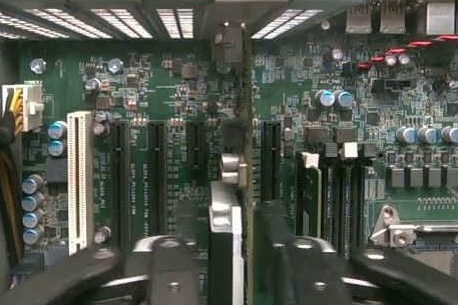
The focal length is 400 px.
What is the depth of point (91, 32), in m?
0.176
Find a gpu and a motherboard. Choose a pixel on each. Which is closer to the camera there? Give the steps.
Gpu: pixel (226, 234), depth ≈ 14.2 cm
Motherboard: pixel (167, 89), depth ≈ 21.5 cm
Depths: 14.2 < 21.5
Closer: gpu
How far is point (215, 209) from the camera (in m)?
0.149
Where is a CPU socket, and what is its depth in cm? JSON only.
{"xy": [439, 234], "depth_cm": 21.8}
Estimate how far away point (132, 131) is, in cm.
21.6
